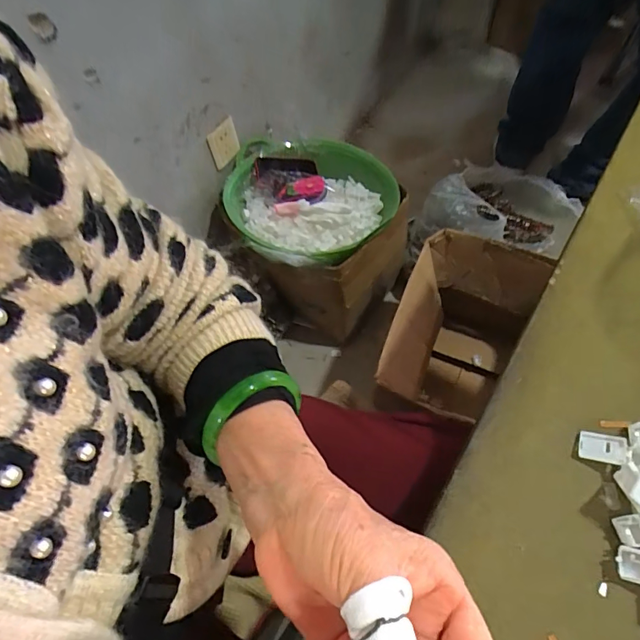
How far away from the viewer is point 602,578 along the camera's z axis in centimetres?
26.9

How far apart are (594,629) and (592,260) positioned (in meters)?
0.28

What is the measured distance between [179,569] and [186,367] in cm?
13.9

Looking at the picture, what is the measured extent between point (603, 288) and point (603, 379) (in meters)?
0.09

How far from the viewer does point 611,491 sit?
293 millimetres

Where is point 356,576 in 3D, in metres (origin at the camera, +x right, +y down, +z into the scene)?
(0.015, 0.105, 0.178)

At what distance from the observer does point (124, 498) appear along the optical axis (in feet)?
0.82

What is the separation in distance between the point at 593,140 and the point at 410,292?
78.5cm

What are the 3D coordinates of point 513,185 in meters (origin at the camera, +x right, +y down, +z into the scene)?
(0.490, -0.342, 1.109)

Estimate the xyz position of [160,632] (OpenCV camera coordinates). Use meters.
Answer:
(-0.106, 0.207, 0.289)

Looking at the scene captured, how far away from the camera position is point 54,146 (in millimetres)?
193

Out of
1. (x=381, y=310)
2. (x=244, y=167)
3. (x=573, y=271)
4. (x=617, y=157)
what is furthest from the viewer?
(x=381, y=310)

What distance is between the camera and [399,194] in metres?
0.98

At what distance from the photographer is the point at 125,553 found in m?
0.24

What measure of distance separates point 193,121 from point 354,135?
86.2 cm

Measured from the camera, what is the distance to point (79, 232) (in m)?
0.21

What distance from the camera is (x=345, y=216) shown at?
95.9cm

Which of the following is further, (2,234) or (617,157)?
(617,157)

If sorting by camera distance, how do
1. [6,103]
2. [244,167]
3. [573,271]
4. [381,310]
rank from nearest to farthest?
[6,103]
[573,271]
[244,167]
[381,310]

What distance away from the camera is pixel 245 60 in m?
0.91

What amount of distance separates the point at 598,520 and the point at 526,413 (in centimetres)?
7.8

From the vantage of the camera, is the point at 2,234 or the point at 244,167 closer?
the point at 2,234
